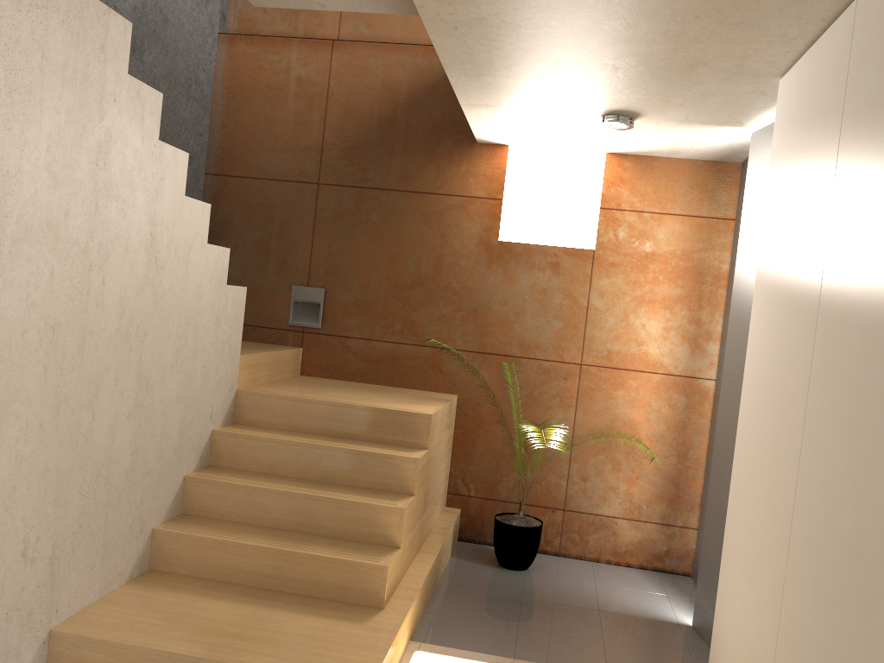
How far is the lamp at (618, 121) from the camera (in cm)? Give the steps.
Edge pixels: (601, 120), (634, 123)
Real size ~ 16.8 cm
Apparent size = sqrt((634 - 601)**2 + (123 - 120)**2) = 33 px
Focal length ~ 770 px
Depth = focal length * real size / apparent size = 770 * 16.8 / 33 = 392.0 cm
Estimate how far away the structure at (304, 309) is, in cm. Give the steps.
Edge pixels: (308, 286), (304, 327)
Real size ~ 26.7 cm
Apparent size = sqrt((308 - 304)**2 + (327 - 286)**2) = 41 px
Depth = focal length * real size / apparent size = 770 * 26.7 / 41 = 501.4 cm
